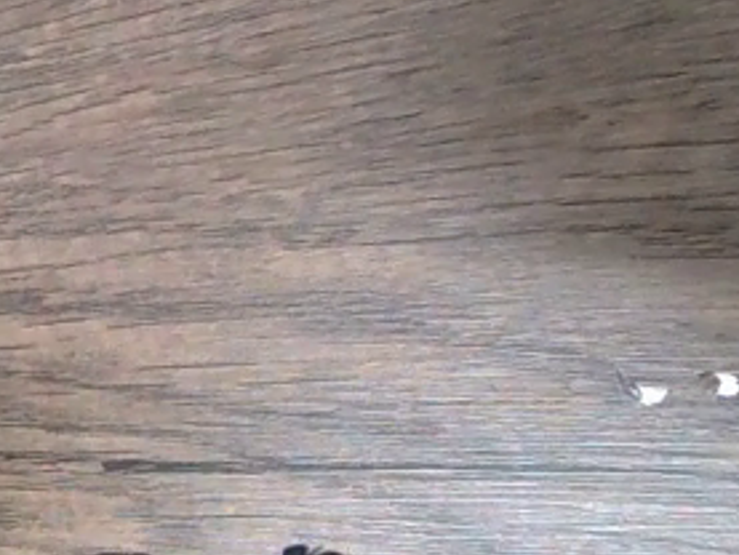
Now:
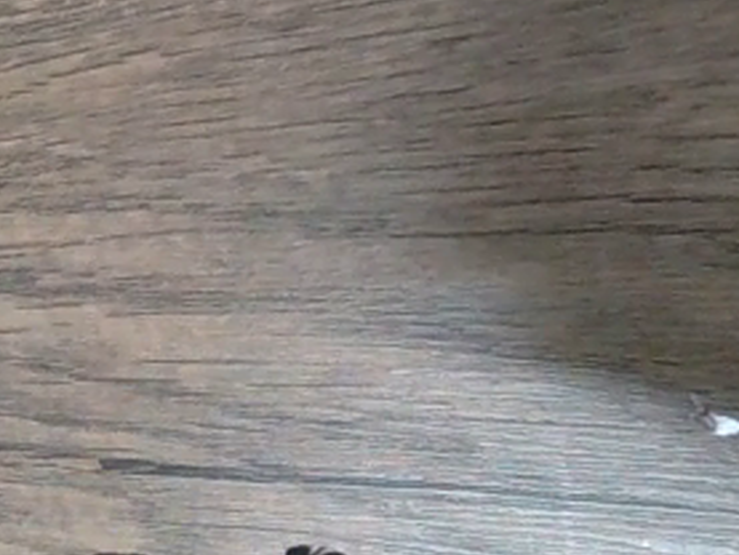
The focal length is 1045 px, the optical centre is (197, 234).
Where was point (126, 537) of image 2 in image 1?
[128, 533]
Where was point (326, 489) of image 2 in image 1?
[309, 476]
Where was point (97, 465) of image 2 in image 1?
[100, 467]
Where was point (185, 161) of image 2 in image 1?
[177, 186]
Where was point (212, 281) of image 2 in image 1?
[202, 292]
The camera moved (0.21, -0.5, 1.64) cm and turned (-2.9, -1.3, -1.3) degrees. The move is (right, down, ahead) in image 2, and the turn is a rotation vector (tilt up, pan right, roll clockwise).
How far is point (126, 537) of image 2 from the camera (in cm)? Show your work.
In image 1: (128, 533)
Lens distortion: small
Without the rotation = (128, 533) rotated by (2.9, 1.3, 1.3) degrees = (146, 475)
Parallax in y = 475 - 537 = -62 px
Pixels from centre = 475 - 234 = 241 px
Depth = (focal length * move down - pixels from centre * move ahead) / parallax = (1045 * (-0.5) - 241 * 1.64) / (-62) = (-522.5 - 395.24) / (-62) = -917.74 / (-62) = 14.8 cm
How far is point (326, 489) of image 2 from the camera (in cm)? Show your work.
In image 1: (309, 476)
Lens distortion: small
Without the rotation = (309, 476) rotated by (2.9, 1.3, 1.3) degrees = (327, 424)
Parallax in y = 424 - 489 = -65 px
Pixels from centre = 424 - 234 = 190 px
Depth = (focal length * move down - pixels from centre * move ahead) / parallax = (1045 * (-0.5) - 190 * 1.64) / (-65) = (-522.5 - 311.6) / (-65) = -834.1 / (-65) = 12.8 cm
